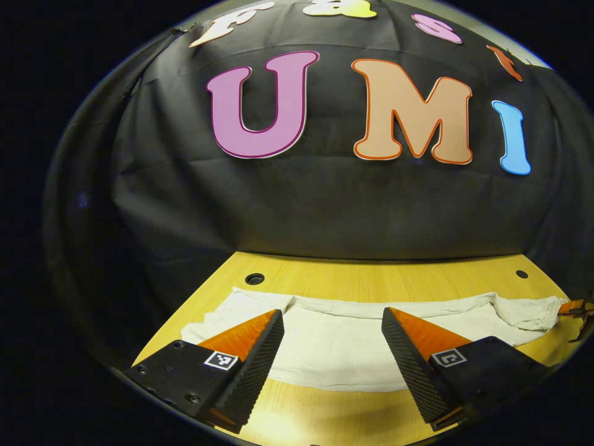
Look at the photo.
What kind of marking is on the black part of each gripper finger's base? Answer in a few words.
A square black-and-white marker

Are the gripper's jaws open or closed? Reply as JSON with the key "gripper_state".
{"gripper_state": "open"}

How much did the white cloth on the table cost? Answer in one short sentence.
I can't tell the cloth's price from the photo.

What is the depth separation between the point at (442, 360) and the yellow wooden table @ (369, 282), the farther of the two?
41.1cm.

